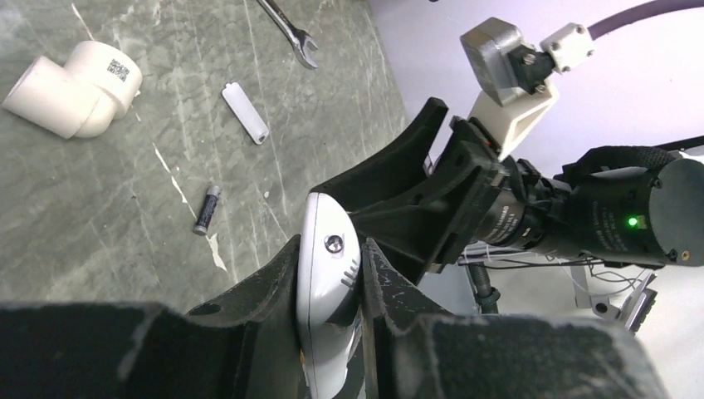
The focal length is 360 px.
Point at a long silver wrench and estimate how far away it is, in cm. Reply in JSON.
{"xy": [299, 37], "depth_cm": 45.6}
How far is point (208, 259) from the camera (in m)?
0.28
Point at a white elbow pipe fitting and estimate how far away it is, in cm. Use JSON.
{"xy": [71, 97], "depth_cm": 19.0}
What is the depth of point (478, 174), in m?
0.19
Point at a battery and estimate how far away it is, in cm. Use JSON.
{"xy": [213, 190], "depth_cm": 29.2}
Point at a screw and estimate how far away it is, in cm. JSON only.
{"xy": [333, 241], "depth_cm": 10.9}
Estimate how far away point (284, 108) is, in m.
0.41
